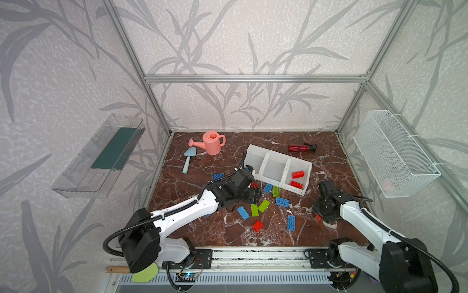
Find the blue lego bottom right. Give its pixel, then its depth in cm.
(291, 219), 84.0 cm
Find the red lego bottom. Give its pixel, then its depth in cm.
(258, 225), 81.6 cm
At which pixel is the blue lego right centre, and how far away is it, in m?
(279, 201), 0.897 m
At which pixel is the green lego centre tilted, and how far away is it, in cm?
(263, 205), 89.3 cm
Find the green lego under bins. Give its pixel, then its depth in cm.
(276, 189), 93.5 cm
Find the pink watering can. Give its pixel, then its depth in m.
(213, 142), 1.026 m
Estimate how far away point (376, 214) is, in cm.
92.1
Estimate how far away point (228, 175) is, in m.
0.632
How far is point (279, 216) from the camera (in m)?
0.869
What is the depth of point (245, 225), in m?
0.842
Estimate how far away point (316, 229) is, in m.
0.838
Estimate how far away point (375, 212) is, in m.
0.929
